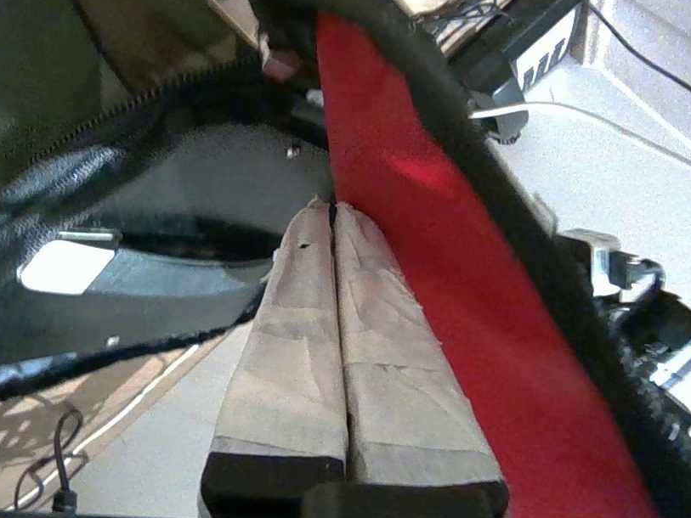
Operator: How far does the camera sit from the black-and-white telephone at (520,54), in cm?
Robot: It's about 60.5 centimetres away.
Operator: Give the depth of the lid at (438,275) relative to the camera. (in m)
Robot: Estimated at 0.136 metres.
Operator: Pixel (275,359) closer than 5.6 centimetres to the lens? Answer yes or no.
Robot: no
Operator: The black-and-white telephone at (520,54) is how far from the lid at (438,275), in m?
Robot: 0.542 metres or so.
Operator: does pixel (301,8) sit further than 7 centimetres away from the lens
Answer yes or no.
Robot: yes
